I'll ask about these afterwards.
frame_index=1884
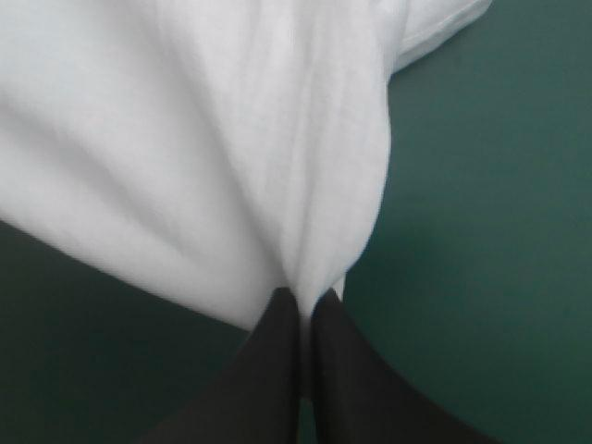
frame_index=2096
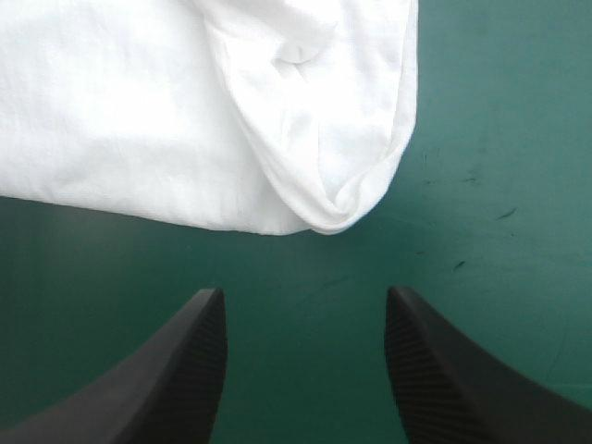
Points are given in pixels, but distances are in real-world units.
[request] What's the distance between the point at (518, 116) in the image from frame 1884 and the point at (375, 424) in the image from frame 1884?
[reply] Around 141 millimetres.
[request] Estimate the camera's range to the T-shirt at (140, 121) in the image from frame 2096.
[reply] 229 millimetres, roughly.
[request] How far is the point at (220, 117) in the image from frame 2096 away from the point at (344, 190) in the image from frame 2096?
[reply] approx 70 millimetres
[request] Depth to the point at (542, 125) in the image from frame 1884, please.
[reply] Depth: 168 millimetres.
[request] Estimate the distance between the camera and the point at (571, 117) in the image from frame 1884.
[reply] Maybe 168 millimetres.
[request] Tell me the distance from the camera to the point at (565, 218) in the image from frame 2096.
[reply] Somewhere near 211 millimetres.
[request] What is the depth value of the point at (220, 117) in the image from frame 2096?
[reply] 225 millimetres or so.
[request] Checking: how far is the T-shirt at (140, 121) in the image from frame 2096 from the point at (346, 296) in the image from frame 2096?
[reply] Looks like 135 millimetres.
